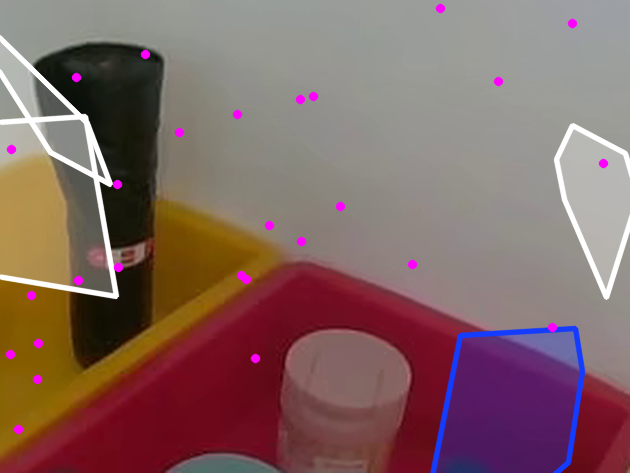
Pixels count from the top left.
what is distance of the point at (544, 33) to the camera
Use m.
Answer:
About 0.325 metres.
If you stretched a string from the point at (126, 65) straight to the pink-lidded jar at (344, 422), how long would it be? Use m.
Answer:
About 0.171 metres.
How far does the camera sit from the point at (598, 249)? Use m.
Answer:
About 0.340 metres.
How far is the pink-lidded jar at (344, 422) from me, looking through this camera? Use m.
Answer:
About 0.311 metres.
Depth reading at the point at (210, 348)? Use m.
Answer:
About 0.356 metres.
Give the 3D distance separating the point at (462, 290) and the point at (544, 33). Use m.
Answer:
About 0.113 metres.
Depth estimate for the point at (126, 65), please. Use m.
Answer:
About 0.355 metres.
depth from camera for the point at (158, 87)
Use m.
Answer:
About 0.358 metres.
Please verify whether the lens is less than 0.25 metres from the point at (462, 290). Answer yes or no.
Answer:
No.
